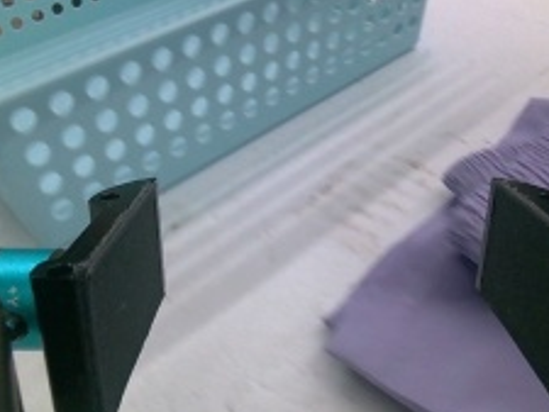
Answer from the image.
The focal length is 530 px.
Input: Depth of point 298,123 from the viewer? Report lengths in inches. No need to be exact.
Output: 12 inches
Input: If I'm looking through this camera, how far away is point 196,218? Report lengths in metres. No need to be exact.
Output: 0.25 metres
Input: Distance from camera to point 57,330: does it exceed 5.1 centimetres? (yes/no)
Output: Yes
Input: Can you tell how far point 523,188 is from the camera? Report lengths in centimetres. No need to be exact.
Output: 10 centimetres
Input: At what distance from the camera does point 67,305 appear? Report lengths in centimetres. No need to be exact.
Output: 7 centimetres
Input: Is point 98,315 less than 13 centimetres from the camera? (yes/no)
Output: Yes
